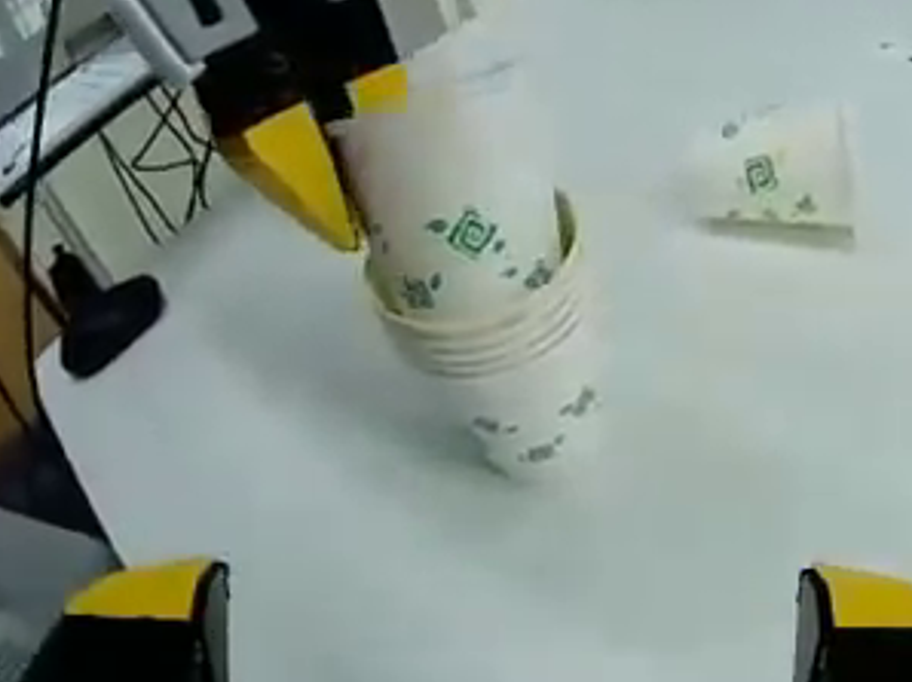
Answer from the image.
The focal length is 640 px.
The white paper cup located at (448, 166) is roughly 0.059 metres across.
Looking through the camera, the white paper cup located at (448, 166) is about 0.174 metres away.
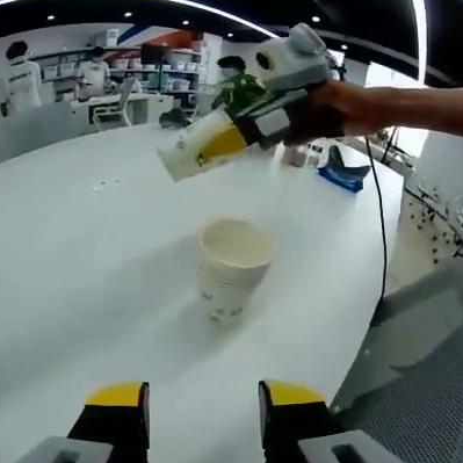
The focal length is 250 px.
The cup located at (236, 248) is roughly 0.063 metres across.
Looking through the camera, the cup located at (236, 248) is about 0.250 metres away.
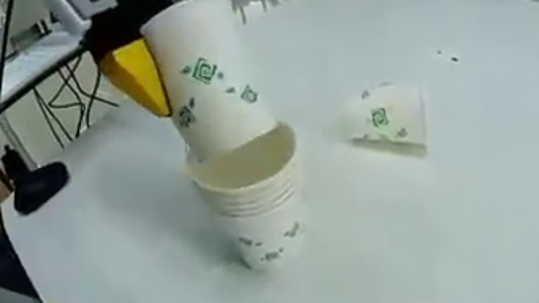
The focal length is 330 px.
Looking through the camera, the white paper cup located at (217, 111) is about 0.178 metres away.
